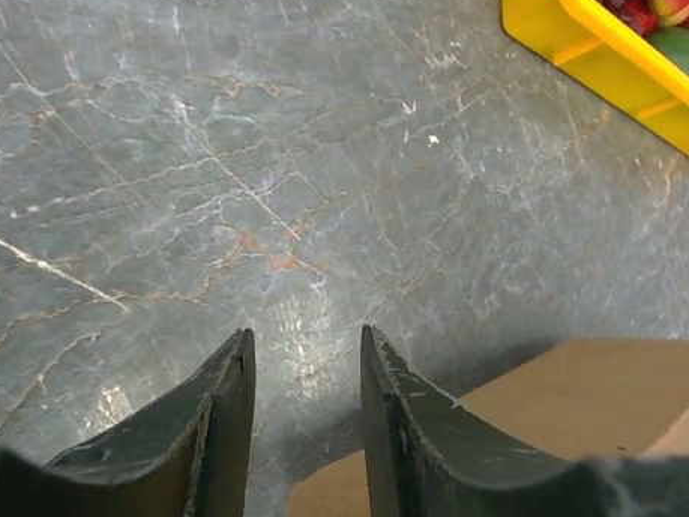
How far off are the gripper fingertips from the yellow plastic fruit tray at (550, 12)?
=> Approx. 34.0 cm.
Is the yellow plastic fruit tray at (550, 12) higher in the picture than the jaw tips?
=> Yes.
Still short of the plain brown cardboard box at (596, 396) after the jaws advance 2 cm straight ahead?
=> Yes.
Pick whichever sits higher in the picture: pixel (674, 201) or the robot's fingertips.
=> Pixel (674, 201).
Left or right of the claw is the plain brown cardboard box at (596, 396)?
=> Right.
